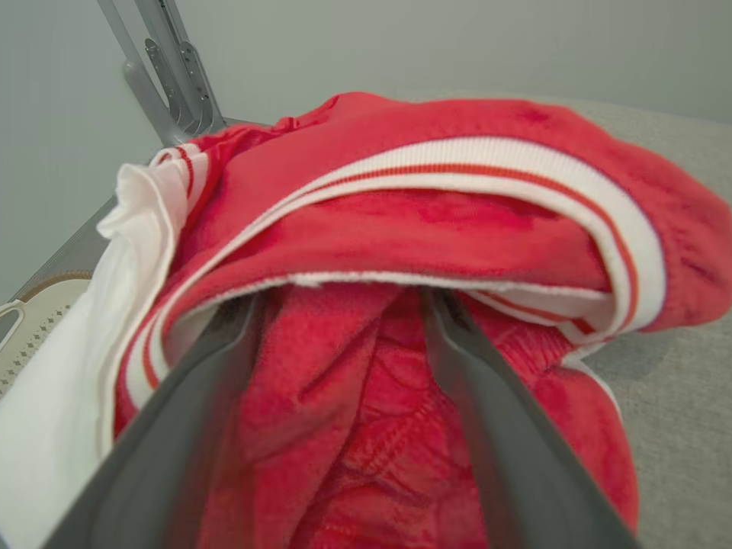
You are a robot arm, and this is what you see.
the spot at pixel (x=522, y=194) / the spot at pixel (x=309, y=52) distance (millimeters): 635
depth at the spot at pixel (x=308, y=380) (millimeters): 88
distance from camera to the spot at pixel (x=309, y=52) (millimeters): 597
